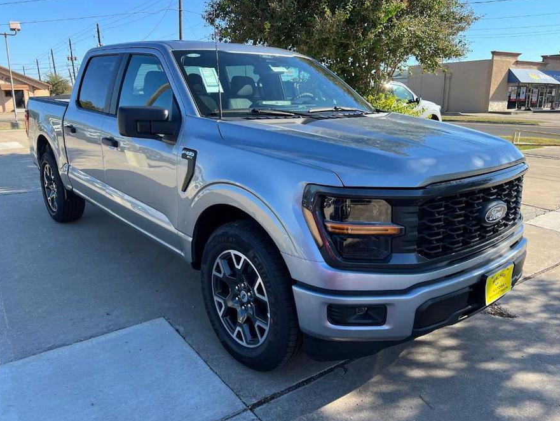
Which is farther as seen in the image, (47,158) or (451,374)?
(47,158)

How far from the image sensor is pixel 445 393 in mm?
2629

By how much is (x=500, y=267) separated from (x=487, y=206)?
38 centimetres

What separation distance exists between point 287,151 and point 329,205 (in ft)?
1.42

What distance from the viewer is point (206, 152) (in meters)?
2.82

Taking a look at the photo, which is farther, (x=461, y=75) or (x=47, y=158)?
(x=461, y=75)

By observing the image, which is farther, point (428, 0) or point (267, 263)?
point (428, 0)

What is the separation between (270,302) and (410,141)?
1.17m

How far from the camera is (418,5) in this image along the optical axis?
25.2ft

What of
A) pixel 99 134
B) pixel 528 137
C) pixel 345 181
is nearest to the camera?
pixel 345 181

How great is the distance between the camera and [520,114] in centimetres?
4190

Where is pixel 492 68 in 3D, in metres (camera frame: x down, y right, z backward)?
(-12.70, 19.02, -41.70)

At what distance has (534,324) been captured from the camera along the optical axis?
11.1 feet

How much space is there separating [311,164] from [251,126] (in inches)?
24.7

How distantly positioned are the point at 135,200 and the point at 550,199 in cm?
592

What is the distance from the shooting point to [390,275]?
2.18 metres

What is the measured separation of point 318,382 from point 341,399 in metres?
0.18

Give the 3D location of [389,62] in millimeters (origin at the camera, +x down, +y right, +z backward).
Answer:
(-2570, 1897, -8079)

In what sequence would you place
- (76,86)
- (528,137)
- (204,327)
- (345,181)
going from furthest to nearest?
(528,137) > (76,86) > (204,327) > (345,181)

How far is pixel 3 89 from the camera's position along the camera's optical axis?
53695mm

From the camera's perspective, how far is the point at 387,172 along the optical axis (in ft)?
7.12

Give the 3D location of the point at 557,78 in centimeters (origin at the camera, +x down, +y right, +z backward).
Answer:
(-1337, 2815, -4728)

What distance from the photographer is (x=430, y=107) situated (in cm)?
1236
